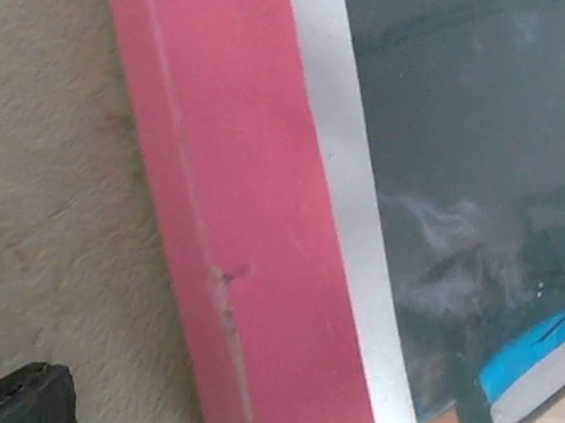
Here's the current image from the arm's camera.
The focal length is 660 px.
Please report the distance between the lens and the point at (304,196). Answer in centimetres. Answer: 9.5 centimetres
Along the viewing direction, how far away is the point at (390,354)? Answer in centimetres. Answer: 12.7 centimetres
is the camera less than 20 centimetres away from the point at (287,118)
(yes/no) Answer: yes
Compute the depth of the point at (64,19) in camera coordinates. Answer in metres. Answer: 0.101 metres
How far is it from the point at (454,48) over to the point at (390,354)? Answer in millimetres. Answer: 63 millimetres
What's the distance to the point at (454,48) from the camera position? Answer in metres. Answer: 0.132 metres
